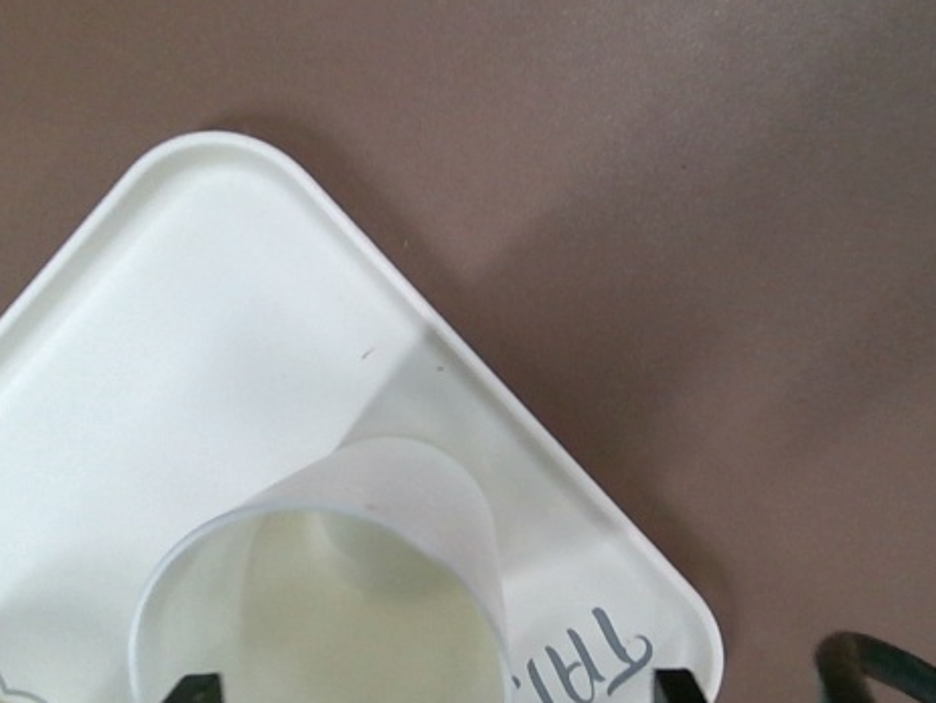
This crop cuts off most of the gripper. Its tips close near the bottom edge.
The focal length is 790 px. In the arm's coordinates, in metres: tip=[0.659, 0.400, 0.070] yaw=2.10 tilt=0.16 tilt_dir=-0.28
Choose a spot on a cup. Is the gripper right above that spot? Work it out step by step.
Cup: at (343, 596)
Spot straight below the gripper: (477, 550)
Gap right in the picture ≈ -0.037 m
Gap up in the picture ≈ -0.008 m
Picture right, in the arm's axes = (cos(yaw), sin(yaw)) = (cos(2.10), sin(2.10)) = (-0.505, 0.863)
Picture up, in the arm's axes = (-sin(yaw), cos(yaw)) = (-0.863, -0.505)
Move = gap right × picture right + gap up × picture up = -0.037 × (-0.505, 0.863) + (-0.008) × (-0.863, -0.505) = (0.026, -0.028) m
Goal = tip + move = (0.659, 0.400) + (0.026, -0.028) = (0.685, 0.372) m
Distance to move = √(0.026² + (-0.028)²) = 0.038 m
Lined up (within 0.02 m)? 0.038 ≥ 0.02, so no
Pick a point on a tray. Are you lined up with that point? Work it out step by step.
Tray: at (215, 333)
Spot straight below the gripper: (477, 550)
Gap right in the picture ≈ -0.073 m
Gap up in the picture ≈ 0.065 m
Picture right, in the arm's axes = (cos(yaw), sin(yaw)) = (cos(2.10), sin(2.10)) = (-0.505, 0.863)
Picture up, in the arm's axes = (-sin(yaw), cos(yaw)) = (-0.863, -0.505)
Move = gap right × picture right + gap up × picture up = -0.073 × (-0.505, 0.863) + 0.065 × (-0.863, -0.505) = (-0.019, -0.096) m
Goal = tip + move = (0.659, 0.400) + (-0.019, -0.096) = (0.640, 0.304) m
Distance to move = √((-0.019)² + (-0.096)²) = 0.098 m
Lined up (within 0.02 m)? 0.098 ≥ 0.02, so no
